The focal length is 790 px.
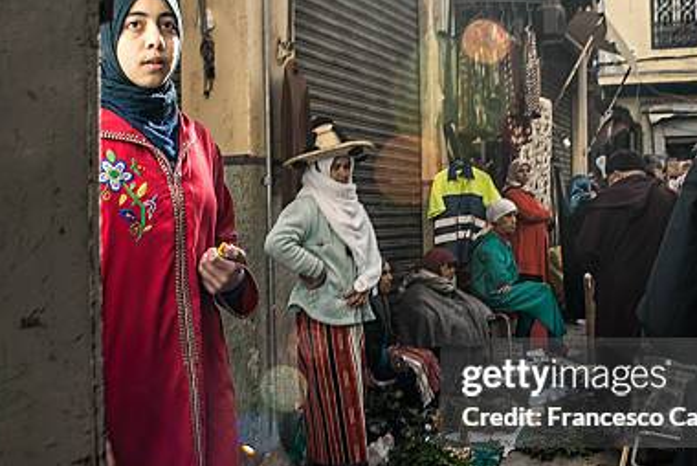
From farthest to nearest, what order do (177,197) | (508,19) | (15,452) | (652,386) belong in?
(508,19) → (652,386) → (177,197) → (15,452)

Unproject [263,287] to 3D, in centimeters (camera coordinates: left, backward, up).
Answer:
(58, -538, -37)

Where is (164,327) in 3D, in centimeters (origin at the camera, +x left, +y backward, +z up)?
(53, -225, -27)

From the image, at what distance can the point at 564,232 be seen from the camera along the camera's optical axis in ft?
36.2

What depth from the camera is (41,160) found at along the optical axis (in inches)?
48.0

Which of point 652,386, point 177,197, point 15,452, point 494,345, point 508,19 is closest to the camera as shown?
point 15,452

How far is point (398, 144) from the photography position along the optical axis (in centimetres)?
743

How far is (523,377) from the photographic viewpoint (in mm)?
7381

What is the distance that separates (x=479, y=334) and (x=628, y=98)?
20116 mm

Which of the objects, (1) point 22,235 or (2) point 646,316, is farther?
(2) point 646,316

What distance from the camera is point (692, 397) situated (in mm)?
2445

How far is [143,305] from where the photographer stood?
2234 mm

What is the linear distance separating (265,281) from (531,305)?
304 centimetres

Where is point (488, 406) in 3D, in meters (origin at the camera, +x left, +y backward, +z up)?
(-1.22, -6.82, -1.51)

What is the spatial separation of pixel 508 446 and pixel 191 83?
11.6ft

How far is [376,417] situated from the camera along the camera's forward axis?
5617 millimetres

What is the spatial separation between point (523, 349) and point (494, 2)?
13.0 ft

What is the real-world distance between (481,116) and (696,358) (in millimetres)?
5755

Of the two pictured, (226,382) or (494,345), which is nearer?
(226,382)

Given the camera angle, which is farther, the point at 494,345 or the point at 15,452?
the point at 494,345

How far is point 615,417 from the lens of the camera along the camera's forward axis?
6.05m

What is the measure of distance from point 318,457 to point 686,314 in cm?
297

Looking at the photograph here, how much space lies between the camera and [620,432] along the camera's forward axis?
577 cm
